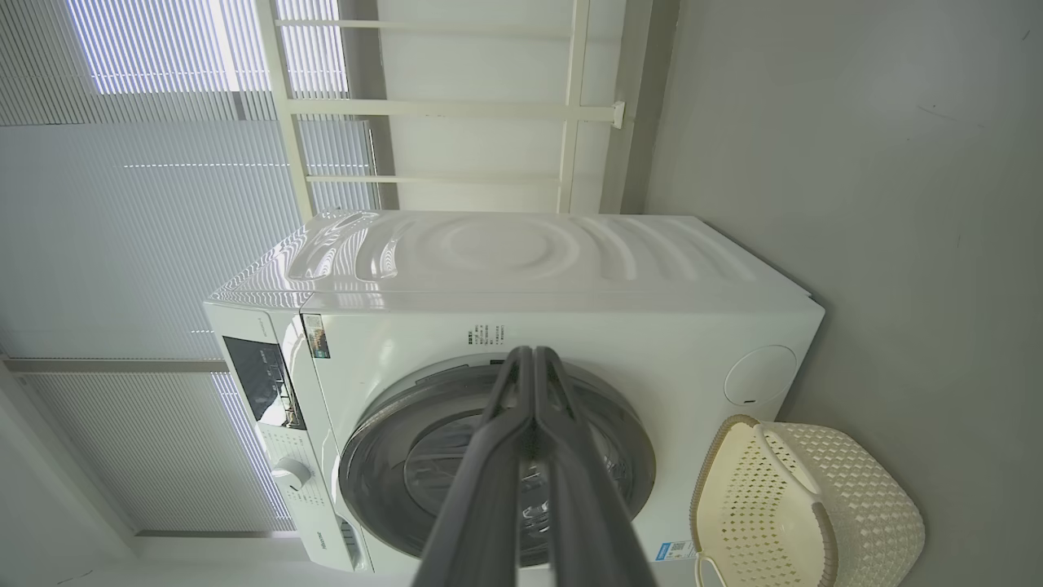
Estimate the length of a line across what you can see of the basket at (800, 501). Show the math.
Real span ~ 26.6 cm
Edge pixels: (693, 501), (911, 501)
Apparent span = 911 - 693 = 218 px
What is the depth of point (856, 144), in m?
0.479
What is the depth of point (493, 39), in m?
1.046
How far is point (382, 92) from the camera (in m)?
1.093
